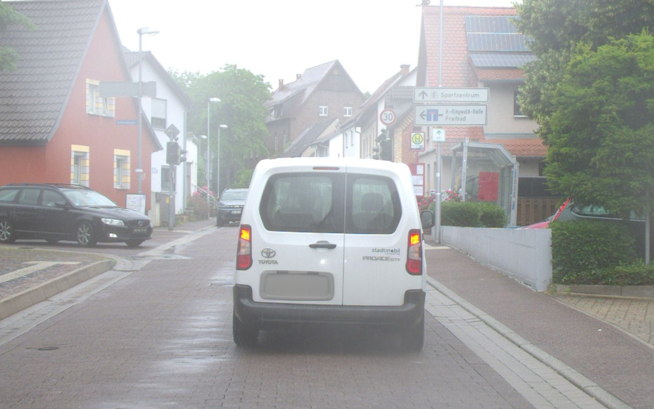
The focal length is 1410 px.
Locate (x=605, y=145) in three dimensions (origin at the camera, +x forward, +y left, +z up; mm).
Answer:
(20516, -4059, 854)

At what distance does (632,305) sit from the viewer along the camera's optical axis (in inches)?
703

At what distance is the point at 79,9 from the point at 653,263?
33298mm

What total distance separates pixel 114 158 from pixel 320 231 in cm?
3749

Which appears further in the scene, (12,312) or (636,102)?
(636,102)

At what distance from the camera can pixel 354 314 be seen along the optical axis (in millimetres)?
12271

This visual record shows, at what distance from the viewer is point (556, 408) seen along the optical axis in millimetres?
10217

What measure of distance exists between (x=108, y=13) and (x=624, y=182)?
105ft

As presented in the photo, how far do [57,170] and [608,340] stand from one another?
33.8 metres

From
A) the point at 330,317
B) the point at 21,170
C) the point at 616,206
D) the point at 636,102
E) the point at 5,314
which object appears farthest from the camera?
the point at 21,170

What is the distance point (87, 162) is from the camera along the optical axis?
155 ft

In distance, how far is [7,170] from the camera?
46.3 meters

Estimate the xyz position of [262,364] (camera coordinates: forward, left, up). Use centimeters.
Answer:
(1238, 57, -140)

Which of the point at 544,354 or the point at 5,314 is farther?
the point at 5,314

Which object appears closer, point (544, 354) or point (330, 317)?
point (330, 317)

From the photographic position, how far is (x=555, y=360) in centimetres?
1272

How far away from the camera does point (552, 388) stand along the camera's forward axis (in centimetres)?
1106

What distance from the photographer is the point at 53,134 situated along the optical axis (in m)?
45.6

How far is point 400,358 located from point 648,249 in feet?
33.3

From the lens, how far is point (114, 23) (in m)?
49.1

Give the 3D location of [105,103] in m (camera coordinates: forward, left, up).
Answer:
(48.92, 7.68, 3.46)

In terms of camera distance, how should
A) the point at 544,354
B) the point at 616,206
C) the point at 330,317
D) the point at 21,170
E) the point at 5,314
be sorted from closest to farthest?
the point at 330,317 < the point at 544,354 < the point at 5,314 < the point at 616,206 < the point at 21,170

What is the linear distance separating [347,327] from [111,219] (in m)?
21.7
